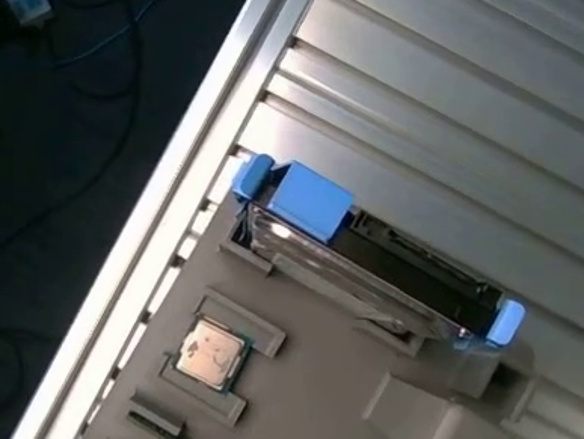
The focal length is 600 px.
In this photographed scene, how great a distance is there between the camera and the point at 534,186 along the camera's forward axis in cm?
39.5

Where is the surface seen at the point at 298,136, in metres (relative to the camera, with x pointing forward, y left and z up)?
(0.390, -0.003, 0.052)

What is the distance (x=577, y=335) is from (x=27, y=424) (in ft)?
1.149

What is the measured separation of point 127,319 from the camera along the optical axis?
36.3 cm

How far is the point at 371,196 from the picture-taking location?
0.387 m

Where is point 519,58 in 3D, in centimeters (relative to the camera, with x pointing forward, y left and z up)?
(40.7, -14.7, 10.3)

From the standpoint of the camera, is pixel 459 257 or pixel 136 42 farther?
pixel 136 42

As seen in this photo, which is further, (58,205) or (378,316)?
(58,205)

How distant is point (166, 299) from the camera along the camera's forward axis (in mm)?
362

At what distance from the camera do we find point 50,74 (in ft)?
3.986

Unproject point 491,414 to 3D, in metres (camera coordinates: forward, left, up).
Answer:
(0.366, -0.123, -0.121)

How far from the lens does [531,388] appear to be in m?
0.332

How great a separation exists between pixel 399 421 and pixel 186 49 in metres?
1.088

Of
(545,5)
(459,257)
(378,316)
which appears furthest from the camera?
(545,5)

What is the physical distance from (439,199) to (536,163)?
6.7cm

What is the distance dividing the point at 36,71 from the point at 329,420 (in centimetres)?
109.7

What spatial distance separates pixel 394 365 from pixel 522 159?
15.7cm

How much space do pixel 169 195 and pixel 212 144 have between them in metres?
0.042

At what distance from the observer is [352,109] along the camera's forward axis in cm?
39.5

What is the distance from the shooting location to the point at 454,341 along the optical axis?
0.794ft

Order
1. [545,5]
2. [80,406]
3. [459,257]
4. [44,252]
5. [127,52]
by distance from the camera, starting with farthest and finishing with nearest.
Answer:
[127,52], [44,252], [545,5], [459,257], [80,406]

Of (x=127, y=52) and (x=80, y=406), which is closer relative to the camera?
(x=80, y=406)

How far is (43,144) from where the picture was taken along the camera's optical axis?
1193 millimetres
